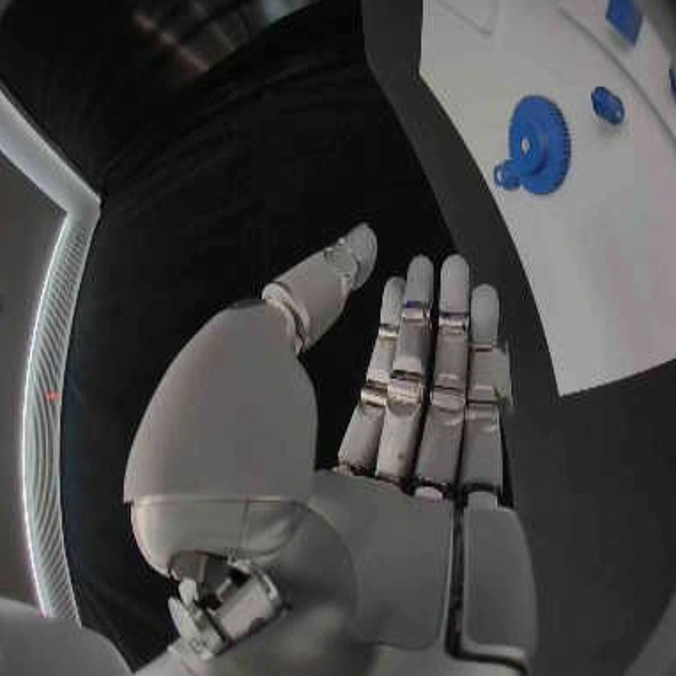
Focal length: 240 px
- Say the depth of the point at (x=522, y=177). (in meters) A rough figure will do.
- 0.13 m
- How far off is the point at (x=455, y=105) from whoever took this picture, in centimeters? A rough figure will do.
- 20 cm
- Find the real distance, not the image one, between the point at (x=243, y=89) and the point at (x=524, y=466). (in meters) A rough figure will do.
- 1.77 m
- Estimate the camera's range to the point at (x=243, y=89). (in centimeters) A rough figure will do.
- 109 cm
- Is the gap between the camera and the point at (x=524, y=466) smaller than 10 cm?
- no
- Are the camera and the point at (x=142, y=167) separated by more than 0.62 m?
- yes
